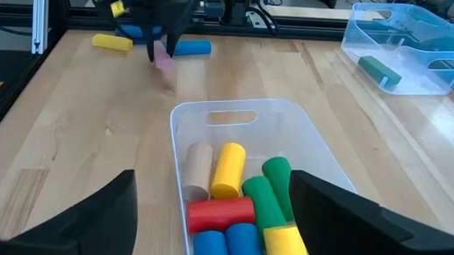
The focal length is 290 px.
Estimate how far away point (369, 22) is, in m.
0.58
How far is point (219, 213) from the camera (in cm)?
26.0
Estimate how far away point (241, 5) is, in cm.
57.0
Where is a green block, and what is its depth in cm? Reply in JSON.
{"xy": [378, 71], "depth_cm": 47.6}
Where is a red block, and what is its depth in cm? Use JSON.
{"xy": [212, 214], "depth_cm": 25.8}
